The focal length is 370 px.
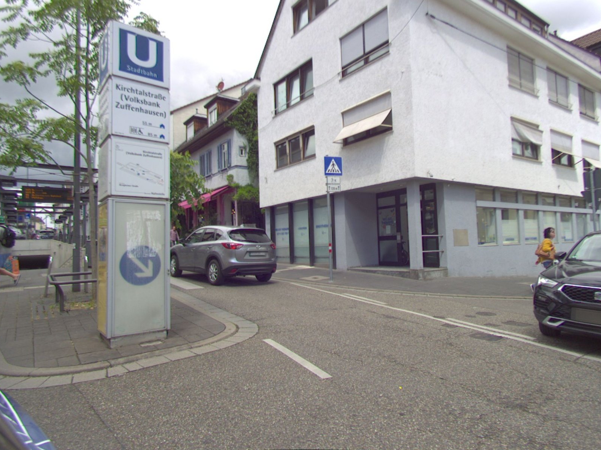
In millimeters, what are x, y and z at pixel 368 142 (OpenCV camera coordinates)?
(2209, -2604, 12065)

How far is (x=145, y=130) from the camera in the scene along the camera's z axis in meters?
4.96

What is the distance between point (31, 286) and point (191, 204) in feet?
18.1

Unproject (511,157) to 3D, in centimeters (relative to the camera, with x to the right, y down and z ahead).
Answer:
(779, -243, 1364)

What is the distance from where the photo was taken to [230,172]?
20.6 metres

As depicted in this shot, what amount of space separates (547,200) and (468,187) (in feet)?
21.0

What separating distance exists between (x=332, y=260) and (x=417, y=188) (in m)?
4.21

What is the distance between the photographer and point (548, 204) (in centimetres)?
1554

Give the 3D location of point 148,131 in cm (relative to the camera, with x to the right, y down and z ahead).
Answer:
(-200, -120, 499)

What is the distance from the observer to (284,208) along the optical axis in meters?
16.7

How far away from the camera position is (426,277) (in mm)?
10847

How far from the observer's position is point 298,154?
616 inches

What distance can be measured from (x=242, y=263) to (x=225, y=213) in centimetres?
1327

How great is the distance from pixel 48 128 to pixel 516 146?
1531 centimetres

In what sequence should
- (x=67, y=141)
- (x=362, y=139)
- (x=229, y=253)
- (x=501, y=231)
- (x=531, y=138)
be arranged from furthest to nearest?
(x=531, y=138) > (x=501, y=231) > (x=362, y=139) > (x=229, y=253) > (x=67, y=141)

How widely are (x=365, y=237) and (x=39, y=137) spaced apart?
10265 mm

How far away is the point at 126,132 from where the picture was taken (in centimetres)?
482

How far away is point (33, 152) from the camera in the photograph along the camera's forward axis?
6.91 m

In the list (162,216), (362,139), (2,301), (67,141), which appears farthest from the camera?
(362,139)

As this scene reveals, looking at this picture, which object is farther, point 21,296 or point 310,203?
point 310,203

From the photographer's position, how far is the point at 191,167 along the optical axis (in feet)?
22.0

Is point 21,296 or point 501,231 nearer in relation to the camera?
point 21,296

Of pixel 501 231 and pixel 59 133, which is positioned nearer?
pixel 59 133
